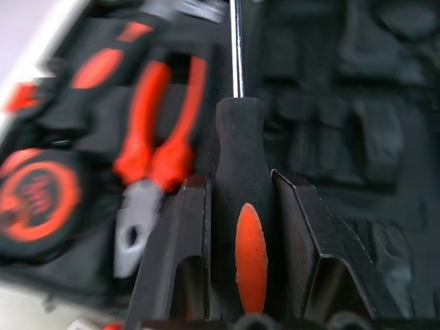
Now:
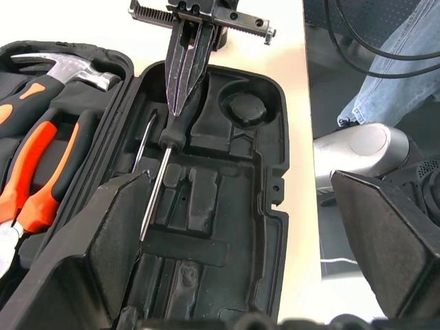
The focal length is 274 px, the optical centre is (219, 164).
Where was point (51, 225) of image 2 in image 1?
hidden
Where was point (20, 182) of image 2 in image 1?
[146, 133]
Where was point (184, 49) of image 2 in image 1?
out of view
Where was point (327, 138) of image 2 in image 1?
out of view
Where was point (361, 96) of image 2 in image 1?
out of view
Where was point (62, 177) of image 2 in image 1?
[192, 123]
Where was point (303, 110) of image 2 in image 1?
out of view
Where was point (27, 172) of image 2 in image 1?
[147, 122]
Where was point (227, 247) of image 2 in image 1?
[425, 208]
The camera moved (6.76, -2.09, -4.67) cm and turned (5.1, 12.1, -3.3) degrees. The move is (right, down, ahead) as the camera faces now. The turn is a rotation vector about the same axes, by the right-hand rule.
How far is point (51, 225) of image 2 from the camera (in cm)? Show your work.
Match in image 1: hidden, so can't triangulate
Depth by eye: about 18.6 cm
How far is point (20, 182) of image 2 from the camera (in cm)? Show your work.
Match in image 1: (146, 133)
Lens distortion: small
Without the rotation = (146, 133) rotated by (-5.1, -12.1, 3.3) degrees = (81, 150)
Parallax in x = 81 - 20 = 61 px
Pixels from centre = 81 - 219 = -138 px
Depth = (focal length * move right - pixels from centre * move ahead) / parallax = (274 * 6.76 - (-138) * (-4.67)) / 61 = (1852.24 - 644.46) / 61 = 1207.78 / 61 = 19.8 cm
